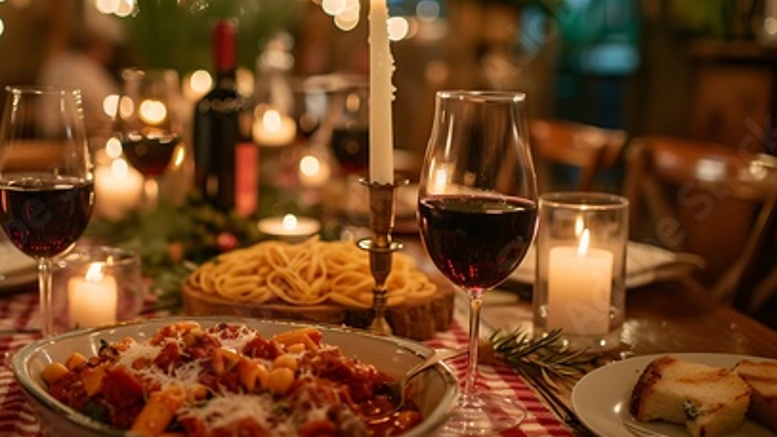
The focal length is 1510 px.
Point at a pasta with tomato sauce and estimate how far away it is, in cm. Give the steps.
Position in the image: (233, 390)
Edge pixels: (42, 374), (417, 409)
Size in pixels = sqrt((417 - 42)^2 + (409 - 374)^2) = 377 px
Physical size: about 23.0 cm
Depth = focal length * physical size / size in pixels = 1510 * 23.0 / 377 = 92.1 cm
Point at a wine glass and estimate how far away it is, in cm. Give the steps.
Position in the image: (480, 218)
Edge pixels: (476, 92), (480, 432)
Size in pixels = sqrt((480 - 476)^2 + (432 - 92)^2) = 340 px
Physical size: about 23.0 cm
Depth = focal length * physical size / size in pixels = 1510 * 23.0 / 340 = 102.1 cm
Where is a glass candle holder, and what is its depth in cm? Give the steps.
Position in the image: (581, 268)
Edge pixels: (581, 193), (583, 346)
Size in pixels = sqrt((583 - 581)^2 + (346 - 193)^2) = 153 px
Physical size: about 12.0 cm
Depth = focal length * physical size / size in pixels = 1510 * 12.0 / 153 = 118.4 cm
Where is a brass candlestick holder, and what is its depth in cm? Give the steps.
Position in the image: (380, 247)
Edge pixels: (378, 334), (382, 184)
Size in pixels = sqrt((382 - 378)^2 + (334 - 184)^2) = 150 px
Physical size: about 11.1 cm
Depth = focal length * physical size / size in pixels = 1510 * 11.1 / 150 = 111.7 cm
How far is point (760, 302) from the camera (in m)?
1.550
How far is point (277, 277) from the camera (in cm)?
120.6
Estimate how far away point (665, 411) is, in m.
0.986
